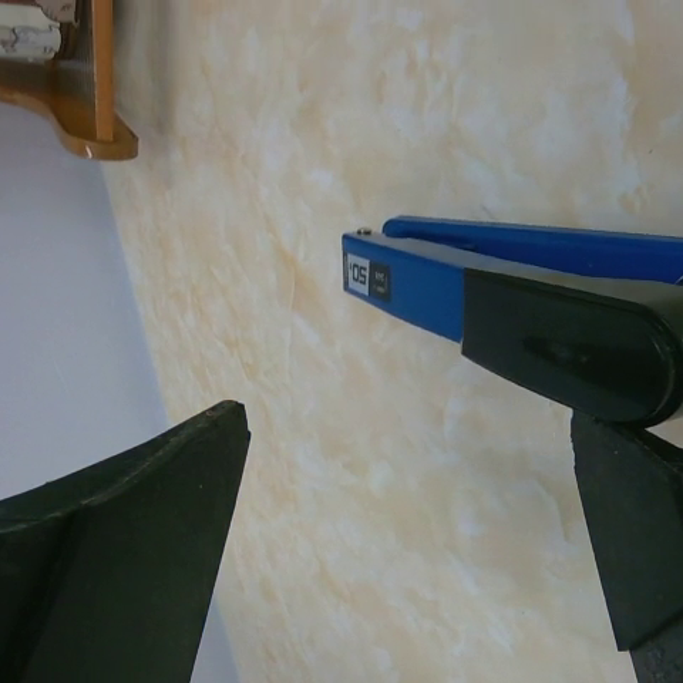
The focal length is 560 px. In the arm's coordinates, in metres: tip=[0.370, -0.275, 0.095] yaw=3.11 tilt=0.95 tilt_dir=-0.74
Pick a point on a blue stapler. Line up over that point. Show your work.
Blue stapler: pixel (641, 330)
Going straight down, the gripper lands at: (561, 352)
Gap right in the image ≈ 0.055 m
Gap up in the image ≈ 0.033 m
Image right, in the arm's axes = (cos(yaw), sin(yaw)) = (cos(3.11), sin(3.11)) = (-1.000, 0.032)
Image up, in the arm's axes = (-sin(yaw), cos(yaw)) = (-0.032, -1.000)
Move = gap right × image right + gap up × image up = 0.055 × (-1.000, 0.032) + 0.033 × (-0.032, -1.000) = (-0.056, -0.031) m
New position = tip + move = (0.370, -0.275) + (-0.056, -0.031) = (0.314, -0.306) m
Length of the move = √((-0.056)² + (-0.031)²) = 0.064 m
Lined up before moving (within 0.02 m)? 0.064 ≥ 0.02, so no
